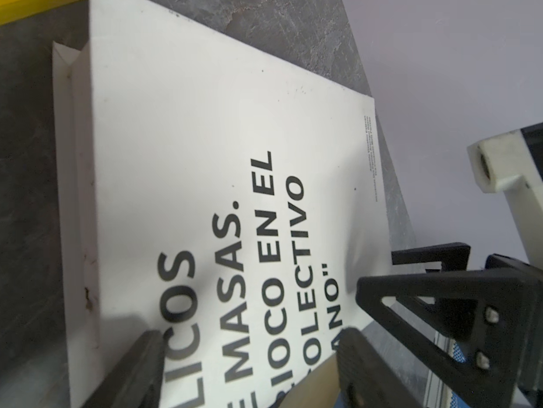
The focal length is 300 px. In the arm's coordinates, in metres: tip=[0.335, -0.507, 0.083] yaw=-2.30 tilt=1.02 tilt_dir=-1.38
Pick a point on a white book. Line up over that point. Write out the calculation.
White book: at (223, 197)
Where the gripper would land: (200, 340)
Offset right in the picture ≈ 0.009 m
Offset up in the picture ≈ 0.051 m
Picture right, in the arm's axes = (cos(yaw), sin(yaw)) = (cos(-2.30), sin(-2.30)) = (-0.666, -0.746)
Picture up, in the arm's axes = (-sin(yaw), cos(yaw)) = (0.746, -0.666)
Move = offset right * picture right + offset up * picture up = 0.009 * (-0.666, -0.746) + 0.051 * (0.746, -0.666) = (0.032, -0.041) m
New position = tip + move = (0.335, -0.507) + (0.032, -0.041) = (0.367, -0.548) m
Distance to move = sqrt(0.032^2 + (-0.041)^2) = 0.052 m
Lined up before the move (within 0.02 m)? 0.052 >= 0.02, so no
